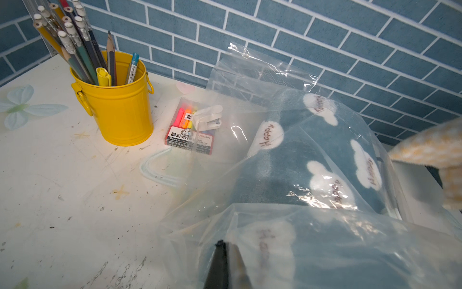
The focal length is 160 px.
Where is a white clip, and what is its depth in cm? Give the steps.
Pixel: (206, 117)
Opposite edges: (192, 121), (221, 116)
Apparent size = √((221 − 192)² + (121 − 116)²) = 29 px
True size ≈ 6.6 cm
Depth = focal length × true size ÷ apparent size = 160 × 6.6 ÷ 29 = 36.4 cm
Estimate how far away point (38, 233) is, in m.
0.208
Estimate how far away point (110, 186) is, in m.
0.261
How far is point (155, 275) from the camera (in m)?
0.211
